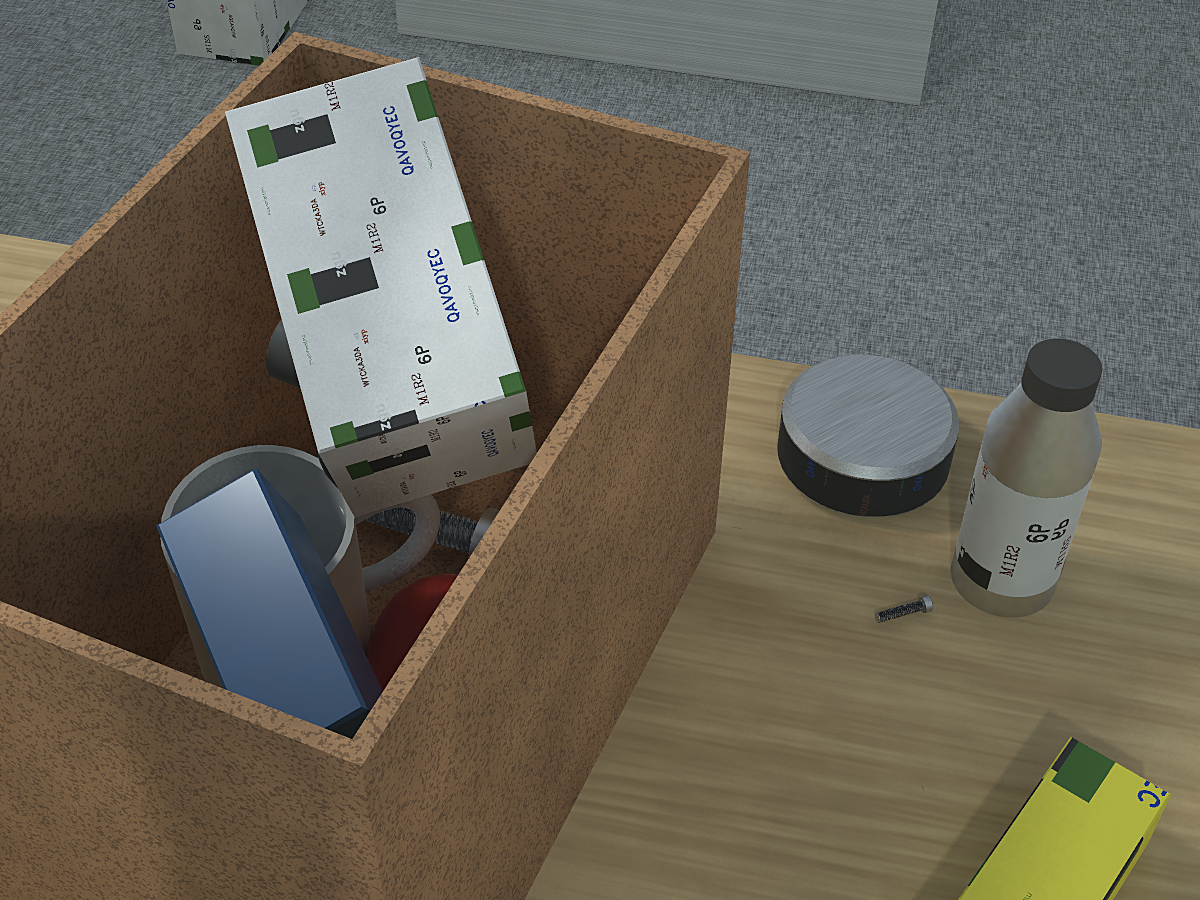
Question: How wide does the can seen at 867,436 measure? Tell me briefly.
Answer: 8.2 cm

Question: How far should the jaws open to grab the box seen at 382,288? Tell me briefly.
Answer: Around 6.8 cm across.

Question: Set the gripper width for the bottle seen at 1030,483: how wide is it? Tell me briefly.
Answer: Around 4.8 cm across.

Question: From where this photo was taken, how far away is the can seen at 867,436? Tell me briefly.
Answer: 78.8 cm, roughly.

